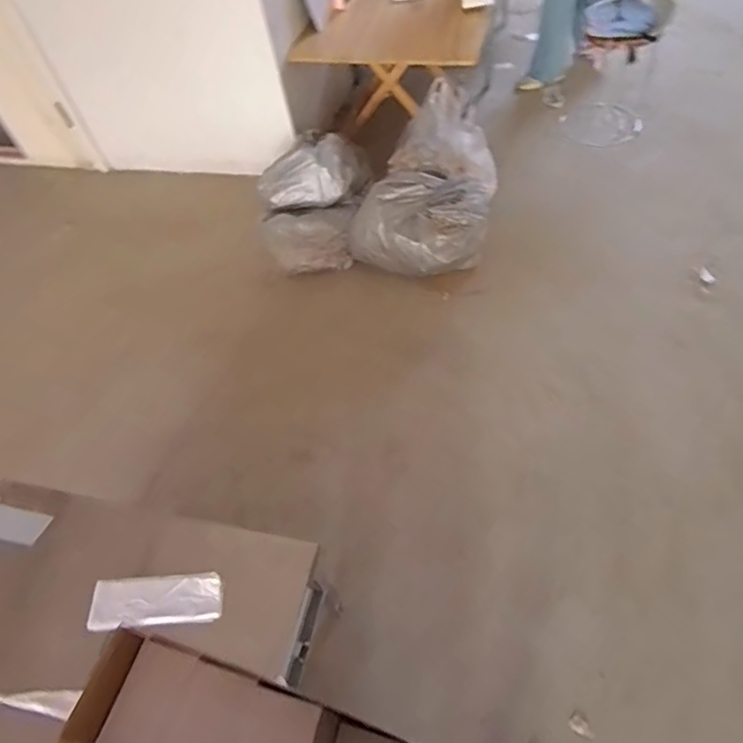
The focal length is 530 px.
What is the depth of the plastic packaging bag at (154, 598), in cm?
104.8
